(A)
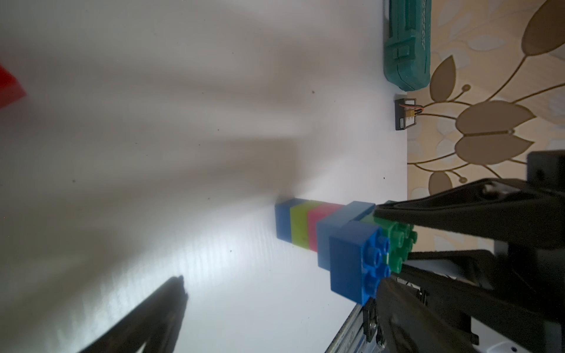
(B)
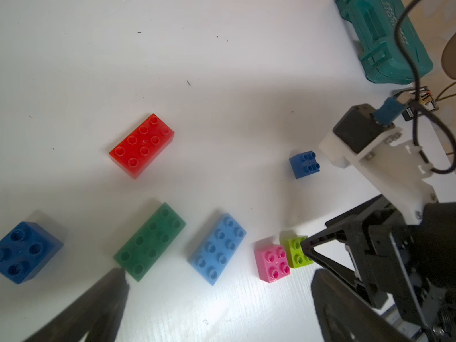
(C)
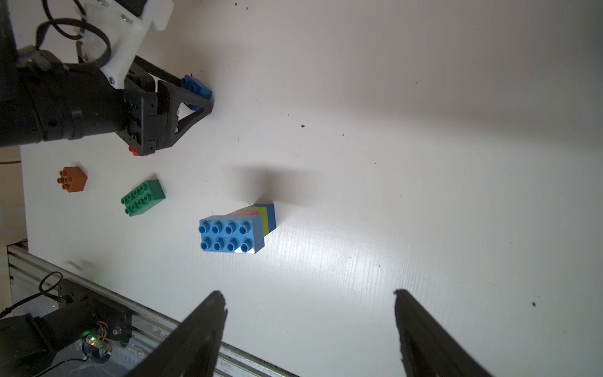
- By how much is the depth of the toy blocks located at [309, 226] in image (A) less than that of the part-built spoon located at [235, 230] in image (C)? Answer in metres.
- 0.047 m.
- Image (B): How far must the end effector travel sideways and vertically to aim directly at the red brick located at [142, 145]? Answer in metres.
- 0.081 m to the left and 0.019 m up.
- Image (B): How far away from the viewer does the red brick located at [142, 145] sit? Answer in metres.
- Approximately 0.202 m.
